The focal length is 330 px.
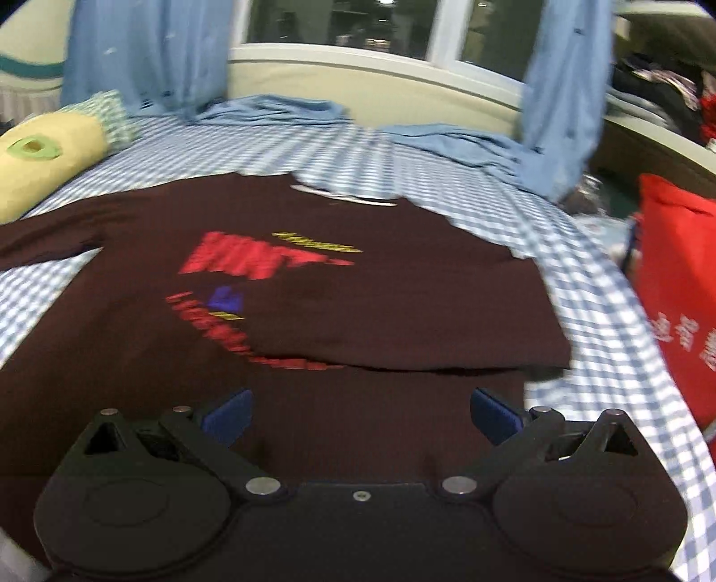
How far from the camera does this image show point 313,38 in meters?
1.021

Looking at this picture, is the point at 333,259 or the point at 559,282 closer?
the point at 333,259

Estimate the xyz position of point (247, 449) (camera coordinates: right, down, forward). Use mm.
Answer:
(-80, 98, 211)

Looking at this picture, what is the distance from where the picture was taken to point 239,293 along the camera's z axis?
34.3cm

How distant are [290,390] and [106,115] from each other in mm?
959

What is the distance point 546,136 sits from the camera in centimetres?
85.3

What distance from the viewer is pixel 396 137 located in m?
1.032

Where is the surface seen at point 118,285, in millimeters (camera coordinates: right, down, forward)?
(-276, -27, 308)

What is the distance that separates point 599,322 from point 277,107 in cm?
116.9

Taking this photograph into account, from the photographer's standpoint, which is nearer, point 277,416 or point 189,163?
point 277,416

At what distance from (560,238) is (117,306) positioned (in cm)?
78.0

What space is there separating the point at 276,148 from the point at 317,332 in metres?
0.656

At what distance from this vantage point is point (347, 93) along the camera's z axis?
3.517ft

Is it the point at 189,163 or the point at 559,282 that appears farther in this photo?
the point at 189,163

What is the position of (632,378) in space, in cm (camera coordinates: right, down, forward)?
(36.3, 9.2, 33.2)

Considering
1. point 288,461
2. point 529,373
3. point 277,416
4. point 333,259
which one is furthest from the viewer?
point 333,259

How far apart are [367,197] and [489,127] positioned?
851mm

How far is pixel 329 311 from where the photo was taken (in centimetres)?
33.7

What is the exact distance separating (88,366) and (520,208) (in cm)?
81.0

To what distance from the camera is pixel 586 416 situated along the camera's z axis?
0.936ft

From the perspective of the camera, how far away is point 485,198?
728 mm

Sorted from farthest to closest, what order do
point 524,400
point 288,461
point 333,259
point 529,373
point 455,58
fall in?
point 455,58
point 333,259
point 529,373
point 524,400
point 288,461

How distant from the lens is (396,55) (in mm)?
1052
